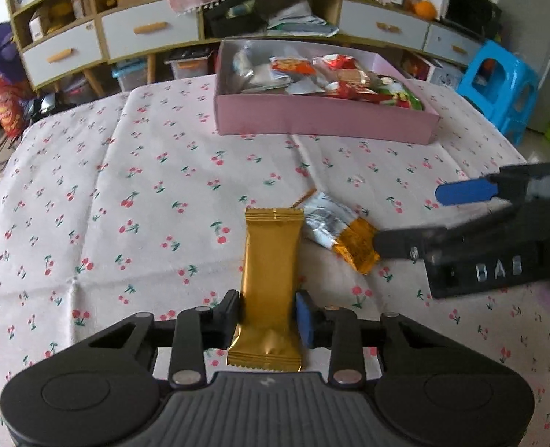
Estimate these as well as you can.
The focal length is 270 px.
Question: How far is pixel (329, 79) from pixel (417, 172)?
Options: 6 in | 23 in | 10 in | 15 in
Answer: 6 in

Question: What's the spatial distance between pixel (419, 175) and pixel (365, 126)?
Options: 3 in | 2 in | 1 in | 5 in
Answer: 3 in

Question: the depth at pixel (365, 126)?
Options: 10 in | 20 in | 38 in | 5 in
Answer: 10 in

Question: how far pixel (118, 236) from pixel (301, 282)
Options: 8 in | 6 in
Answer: 6 in

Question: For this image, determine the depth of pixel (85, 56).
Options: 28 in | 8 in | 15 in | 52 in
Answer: 28 in

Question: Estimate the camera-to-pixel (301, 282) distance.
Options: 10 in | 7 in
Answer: 7 in

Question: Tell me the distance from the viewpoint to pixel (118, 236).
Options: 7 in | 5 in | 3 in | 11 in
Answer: 7 in

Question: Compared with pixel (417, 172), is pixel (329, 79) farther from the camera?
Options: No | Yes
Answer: Yes

